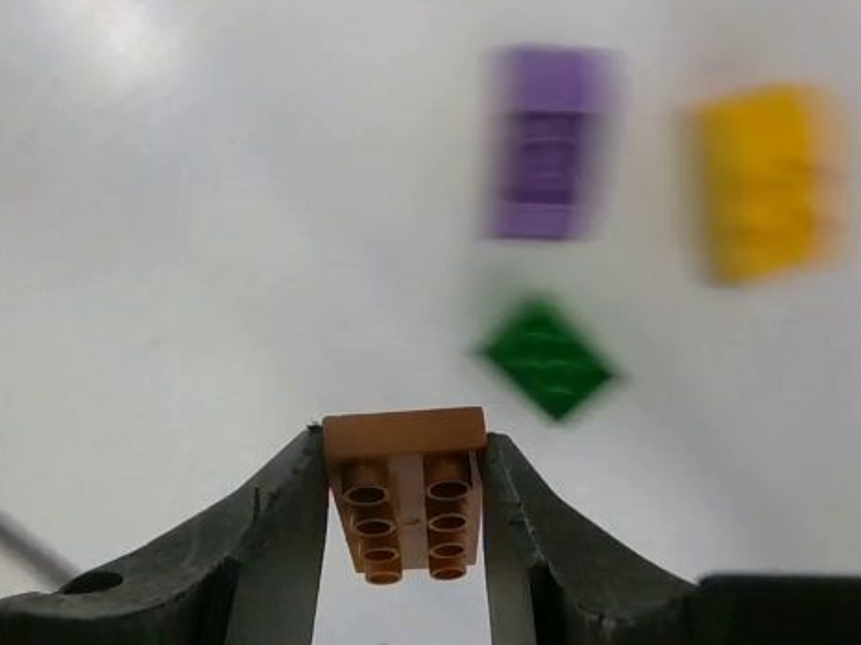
Am I right that the purple brick is wider than 1.5 cm? (yes/no)
Yes
Figure out the length of the purple brick. [centimetres] Number only.
5.9
Give the 3D distance separating the purple brick near x=553, y=89 and the orange-brown lego near x=405, y=474. [centimetres] Number only.
13.5
